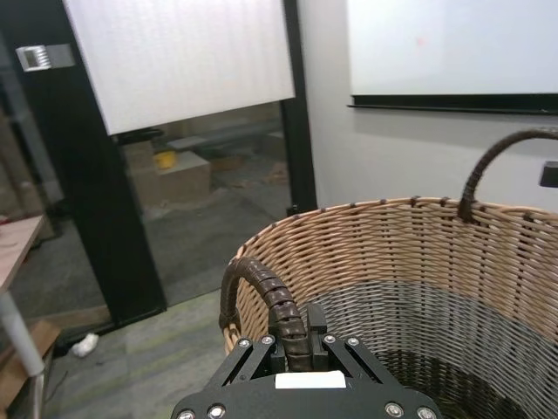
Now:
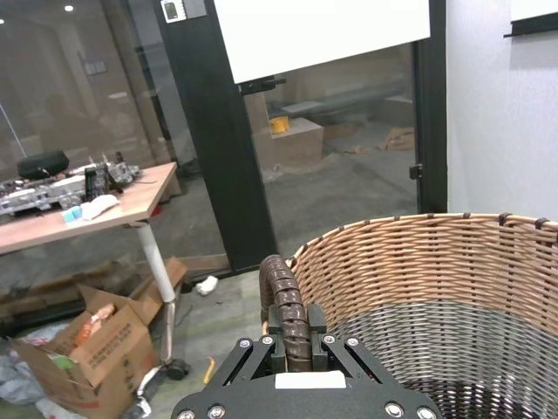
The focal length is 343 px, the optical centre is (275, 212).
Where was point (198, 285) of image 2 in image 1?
[74, 346]
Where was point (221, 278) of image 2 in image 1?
[102, 335]
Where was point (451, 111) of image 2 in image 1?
[316, 159]
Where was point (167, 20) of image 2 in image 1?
[26, 68]
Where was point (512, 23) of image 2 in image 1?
[353, 96]
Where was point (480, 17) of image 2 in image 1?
[331, 87]
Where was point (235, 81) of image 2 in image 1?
[110, 132]
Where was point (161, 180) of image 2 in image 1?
[24, 241]
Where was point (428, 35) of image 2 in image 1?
[293, 96]
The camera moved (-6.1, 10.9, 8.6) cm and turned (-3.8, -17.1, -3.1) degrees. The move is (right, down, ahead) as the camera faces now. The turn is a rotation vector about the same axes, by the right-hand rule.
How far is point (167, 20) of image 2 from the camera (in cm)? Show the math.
Same point in image 1: (26, 68)
Lens distortion: small
With the camera's turn undone = (26, 68) rotated by (3.8, 17.1, 3.1) degrees = (160, 54)
Disparity in y = 54 - 20 = 34 px
Pixels from centre = 54 - 212 = -158 px
Depth = (focal length · move down - pixels from centre · move ahead) / disparity = (343 · 10.9 - (-158) · 8.6) / 34 = (3738.7 - (-1358.8)) / 34 = 5097.5 / 34 = 149.9 cm
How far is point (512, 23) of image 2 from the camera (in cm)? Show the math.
Same point in image 1: (353, 96)
Lens distortion: small
With the camera's turn undone = (353, 96) rotated by (3.8, 17.1, 3.1) degrees = (485, 61)
Disparity in y = 61 - 23 = 38 px
Pixels from centre = 61 - 212 = -151 px
Depth = (focal length · move down - pixels from centre · move ahead) / disparity = (343 · 10.9 - (-151) · 8.6) / 38 = (3738.7 - (-1298.6)) / 38 = 5037.3 / 38 = 132.6 cm
